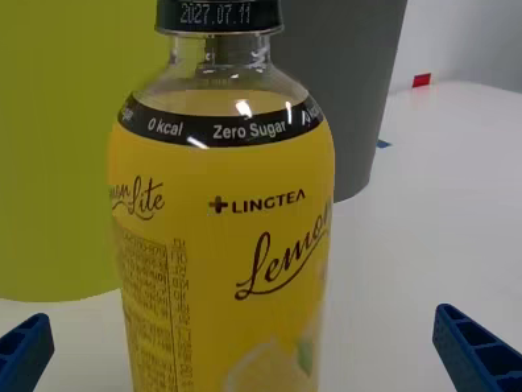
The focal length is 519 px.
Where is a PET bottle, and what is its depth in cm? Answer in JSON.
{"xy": [219, 282], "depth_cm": 12.4}
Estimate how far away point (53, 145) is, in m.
0.27
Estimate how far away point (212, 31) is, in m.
0.12
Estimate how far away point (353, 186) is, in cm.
44.6
